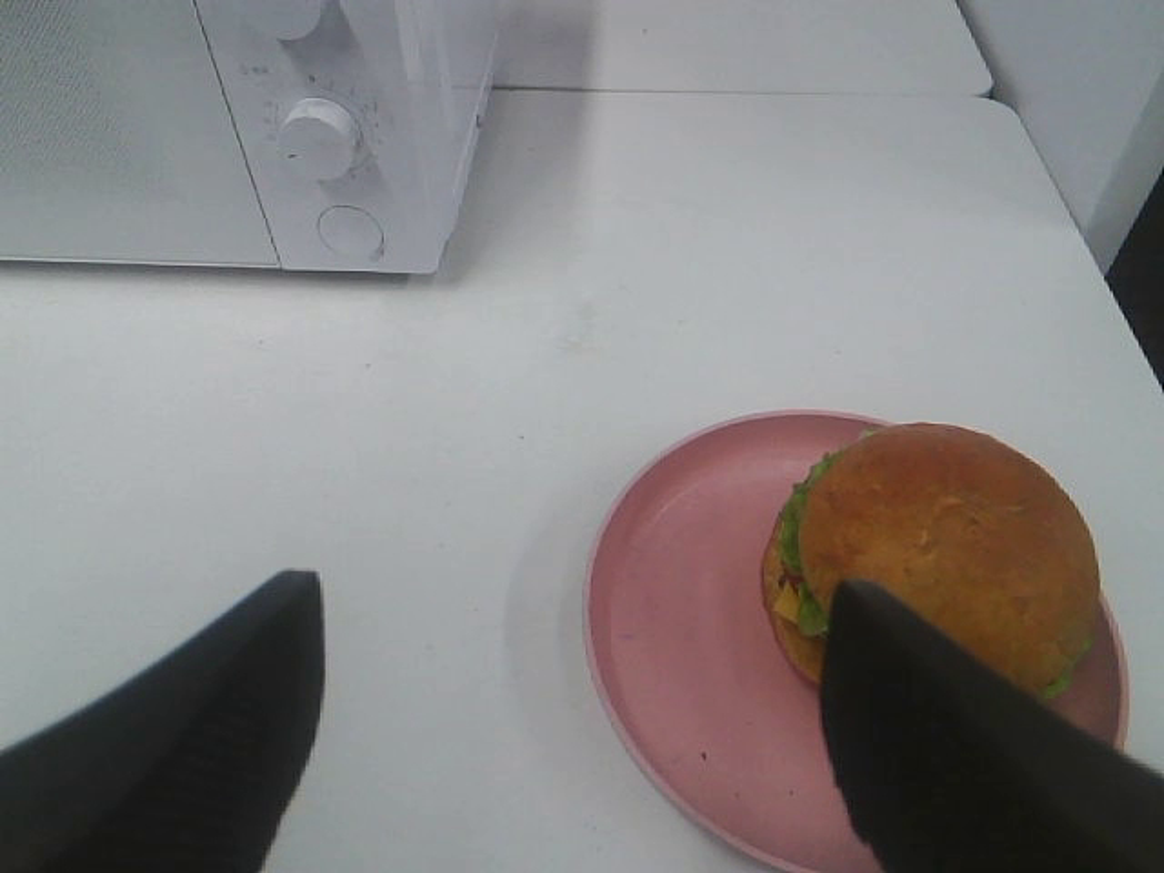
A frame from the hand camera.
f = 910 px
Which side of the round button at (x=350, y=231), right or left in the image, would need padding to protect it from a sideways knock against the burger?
Right
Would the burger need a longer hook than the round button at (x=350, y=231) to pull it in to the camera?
No
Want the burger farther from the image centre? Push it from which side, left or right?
Left
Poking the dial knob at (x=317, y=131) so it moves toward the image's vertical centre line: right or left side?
Left
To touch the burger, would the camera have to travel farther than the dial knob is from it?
No
